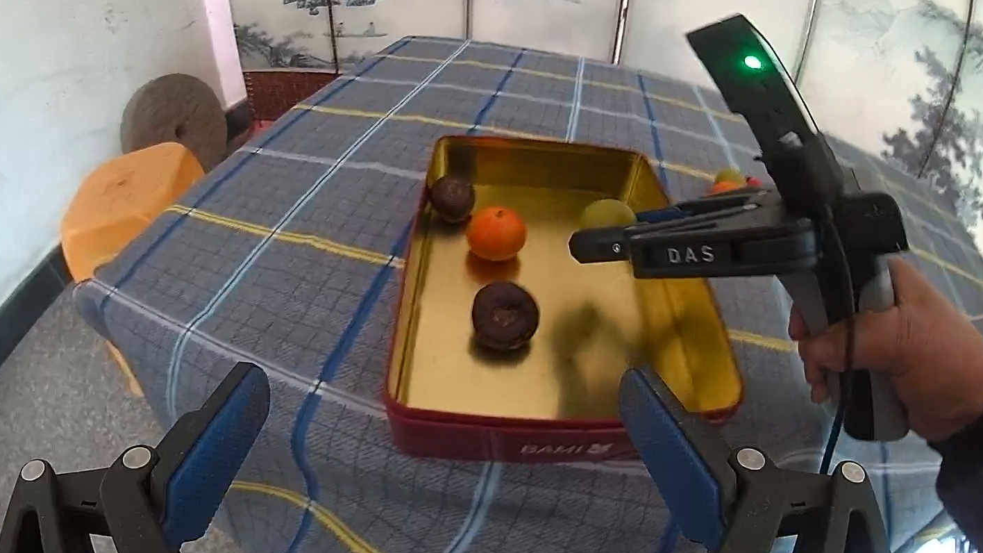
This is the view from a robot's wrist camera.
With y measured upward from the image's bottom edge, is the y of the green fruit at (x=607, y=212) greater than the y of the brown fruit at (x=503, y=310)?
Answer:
yes
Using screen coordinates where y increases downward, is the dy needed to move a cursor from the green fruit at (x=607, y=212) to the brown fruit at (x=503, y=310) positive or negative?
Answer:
positive
